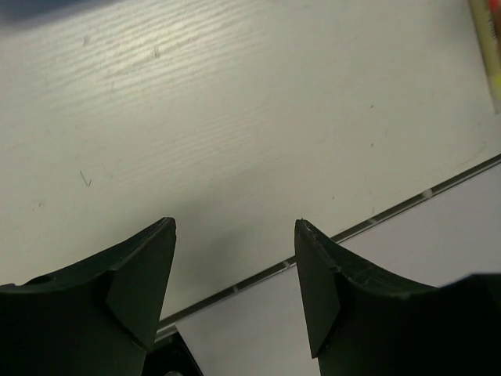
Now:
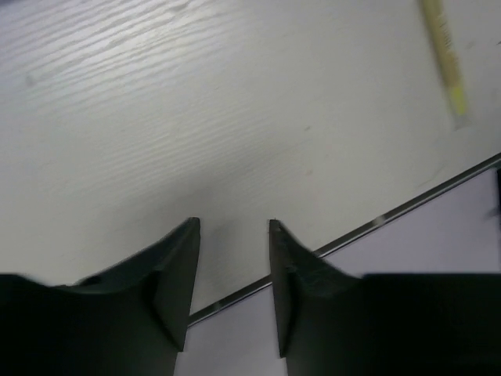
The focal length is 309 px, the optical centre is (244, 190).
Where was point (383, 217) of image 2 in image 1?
[431, 190]
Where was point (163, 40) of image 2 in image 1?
[261, 26]
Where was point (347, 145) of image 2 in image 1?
[403, 123]
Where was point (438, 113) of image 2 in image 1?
[481, 99]
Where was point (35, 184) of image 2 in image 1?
[149, 143]
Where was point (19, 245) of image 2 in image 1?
[130, 196]
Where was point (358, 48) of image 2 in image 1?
[415, 40]
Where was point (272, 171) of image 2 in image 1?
[340, 143]
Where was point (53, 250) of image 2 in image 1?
[157, 202]
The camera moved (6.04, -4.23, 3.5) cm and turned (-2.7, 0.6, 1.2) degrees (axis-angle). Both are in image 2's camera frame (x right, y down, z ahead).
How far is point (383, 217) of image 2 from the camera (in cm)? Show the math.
Same point in image 1: (431, 190)
Lens distortion: small
Without the rotation = (431, 190) rotated by (2.7, -0.6, -1.2) degrees = (427, 172)
Parallax in y = 172 - 217 = -45 px
Pixels from centre = 172 - 190 = -18 px
Depth = (focal length * move down - pixels from centre * move ahead) / parallax = (309 * (-4.23) - (-18) * 3.5) / (-45) = (-1307.07 - (-63)) / (-45) = -1244.07 / (-45) = 27.6 cm
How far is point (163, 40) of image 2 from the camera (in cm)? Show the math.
Same point in image 1: (261, 26)
Lens distortion: small
Without the rotation = (261, 26) rotated by (2.7, -0.6, -1.2) degrees = (254, 7)
Parallax in x = 254 - 163 = 91 px
Pixels from centre = 254 - 244 = 10 px
Depth = (focal length * move right - pixels from centre * move ahead) / parallax = (309 * 6.04 - 10 * 3.5) / 91 = (1866.36 - 35) / 91 = 1831.36 / 91 = 20.1 cm
